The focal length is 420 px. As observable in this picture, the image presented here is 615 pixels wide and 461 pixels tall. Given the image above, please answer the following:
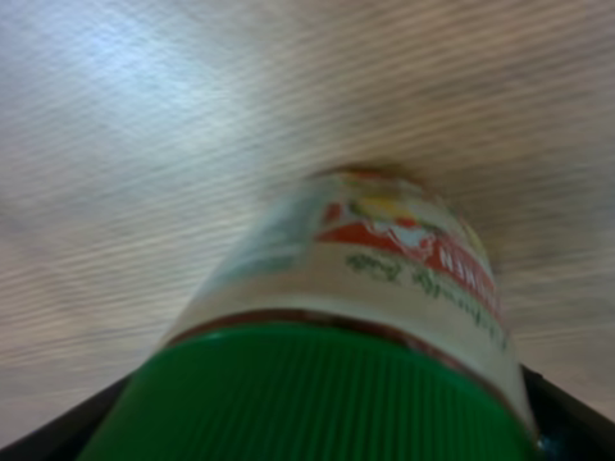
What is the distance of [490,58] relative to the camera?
0.295ft

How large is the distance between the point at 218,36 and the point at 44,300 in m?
0.12

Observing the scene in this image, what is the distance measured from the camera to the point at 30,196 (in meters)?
0.14

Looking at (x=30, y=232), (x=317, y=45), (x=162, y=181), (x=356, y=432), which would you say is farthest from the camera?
(x=30, y=232)

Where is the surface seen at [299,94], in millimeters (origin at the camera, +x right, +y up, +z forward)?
(-2, 34, 104)

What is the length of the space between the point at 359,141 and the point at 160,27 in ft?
0.19

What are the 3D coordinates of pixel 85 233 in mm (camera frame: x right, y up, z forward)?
(-72, -1, 141)

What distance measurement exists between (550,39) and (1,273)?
0.617 feet

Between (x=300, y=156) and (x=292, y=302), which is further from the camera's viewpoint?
(x=300, y=156)

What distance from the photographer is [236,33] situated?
0.10 meters

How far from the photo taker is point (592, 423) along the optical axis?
6.2 cm

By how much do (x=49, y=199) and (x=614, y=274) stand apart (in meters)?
0.17

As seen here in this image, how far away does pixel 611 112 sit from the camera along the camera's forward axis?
0.289ft

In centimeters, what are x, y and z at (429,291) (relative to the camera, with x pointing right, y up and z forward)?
(2.1, -1.0, 7.0)

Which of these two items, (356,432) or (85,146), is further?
(85,146)

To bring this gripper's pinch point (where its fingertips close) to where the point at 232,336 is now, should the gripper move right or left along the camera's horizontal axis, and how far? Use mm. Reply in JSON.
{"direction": "left", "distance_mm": 17}

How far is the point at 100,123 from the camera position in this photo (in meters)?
0.12

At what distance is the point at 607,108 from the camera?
88 mm

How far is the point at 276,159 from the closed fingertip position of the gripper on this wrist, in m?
0.06

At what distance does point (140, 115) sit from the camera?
11.7 cm

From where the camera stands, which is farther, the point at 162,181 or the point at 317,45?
the point at 162,181

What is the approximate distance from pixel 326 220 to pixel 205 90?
0.05 metres

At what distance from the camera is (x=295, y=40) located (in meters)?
0.10

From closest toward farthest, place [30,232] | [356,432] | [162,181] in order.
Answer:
[356,432], [162,181], [30,232]

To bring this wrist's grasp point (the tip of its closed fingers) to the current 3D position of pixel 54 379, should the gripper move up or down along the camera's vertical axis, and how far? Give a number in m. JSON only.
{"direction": "down", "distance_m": 0.028}

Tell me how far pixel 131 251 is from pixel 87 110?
45 millimetres

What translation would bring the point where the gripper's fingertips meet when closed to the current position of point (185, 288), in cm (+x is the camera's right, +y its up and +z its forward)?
(-4.7, 1.5, 4.6)
